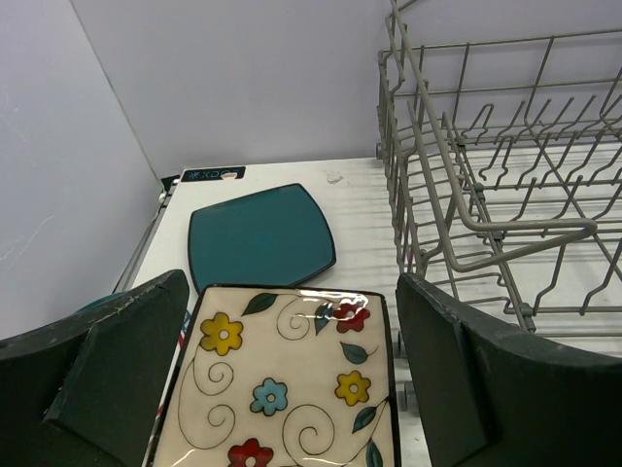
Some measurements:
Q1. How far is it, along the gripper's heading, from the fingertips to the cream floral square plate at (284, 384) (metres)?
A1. 0.041 metres forward.

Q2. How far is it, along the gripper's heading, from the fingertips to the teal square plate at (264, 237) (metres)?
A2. 0.238 metres forward.

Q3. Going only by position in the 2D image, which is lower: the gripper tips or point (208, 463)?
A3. In the 2D image, point (208, 463) appears lower than the gripper tips.

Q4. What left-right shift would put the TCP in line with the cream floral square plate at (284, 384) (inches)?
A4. Maybe 0.5 inches left.

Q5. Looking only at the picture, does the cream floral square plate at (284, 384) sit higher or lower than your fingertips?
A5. The cream floral square plate at (284, 384) is lower in the picture.

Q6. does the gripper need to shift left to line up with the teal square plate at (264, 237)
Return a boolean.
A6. True

